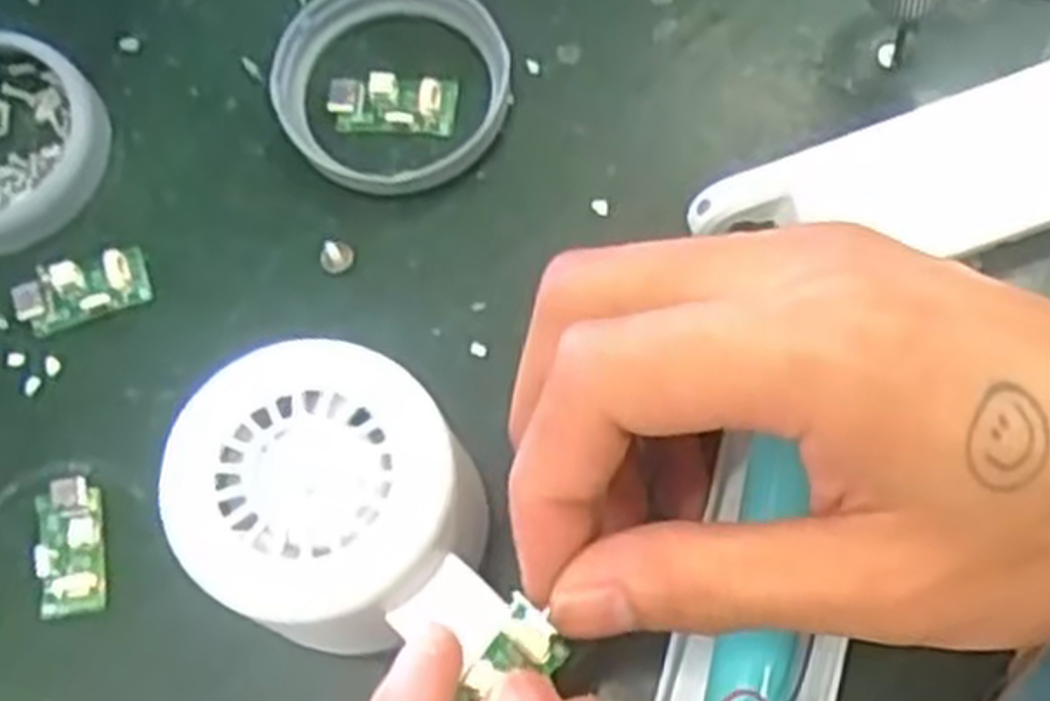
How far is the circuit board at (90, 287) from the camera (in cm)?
30.7
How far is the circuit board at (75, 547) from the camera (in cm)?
29.1
